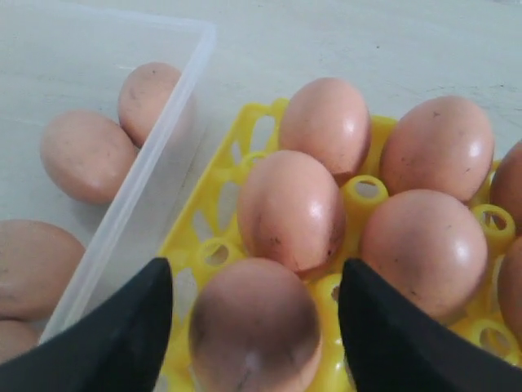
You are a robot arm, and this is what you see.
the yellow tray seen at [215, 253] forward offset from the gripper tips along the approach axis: 28 mm
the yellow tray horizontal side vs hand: Left
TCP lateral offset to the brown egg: 1 mm left
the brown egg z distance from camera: 107 mm
